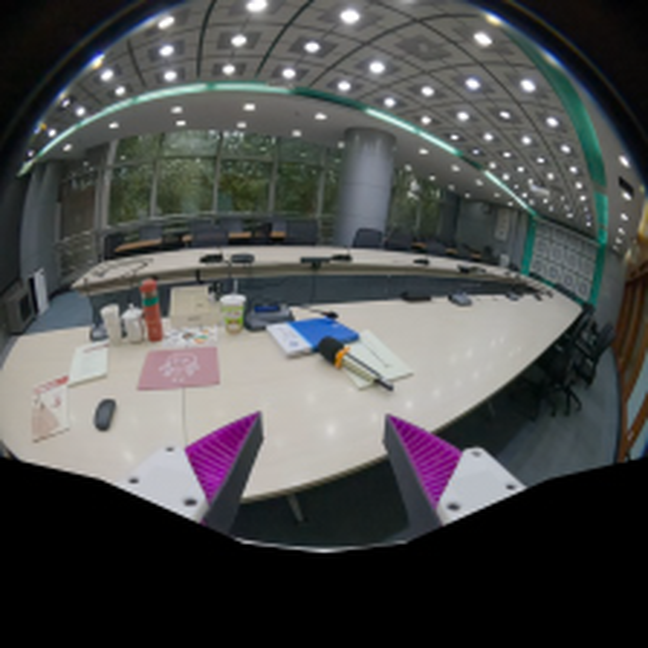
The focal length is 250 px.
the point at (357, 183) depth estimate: 3992 mm
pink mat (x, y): (180, 368)
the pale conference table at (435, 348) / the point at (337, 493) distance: 882 mm
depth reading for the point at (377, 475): 1213 mm
